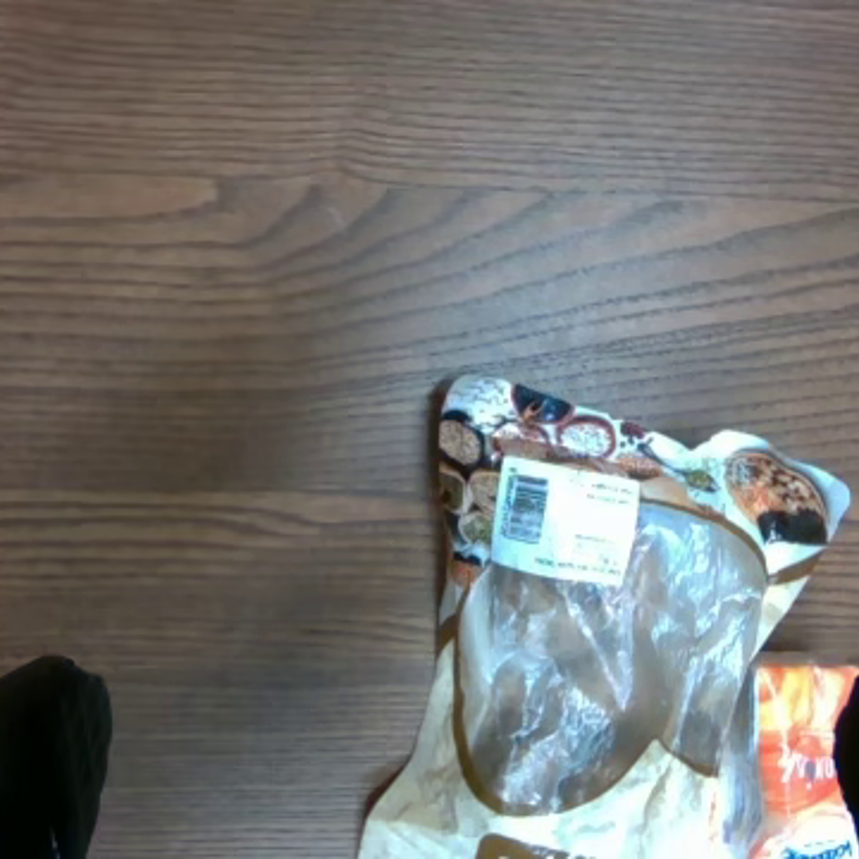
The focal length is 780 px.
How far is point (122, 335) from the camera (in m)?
0.299
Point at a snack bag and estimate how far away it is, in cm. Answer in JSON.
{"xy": [635, 540], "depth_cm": 27.1}
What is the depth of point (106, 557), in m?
0.302
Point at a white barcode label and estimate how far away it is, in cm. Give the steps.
Location: (566, 509)
Opposite edges: (498, 510), (634, 536)
Size in pixels = √((634 - 498)² + (536 - 510)²) = 138 px
Real size ≈ 4.8 cm
Depth = focal length × real size / size in pixels = 780 × 4.8 / 138 = 27.1 cm
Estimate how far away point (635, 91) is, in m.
0.314
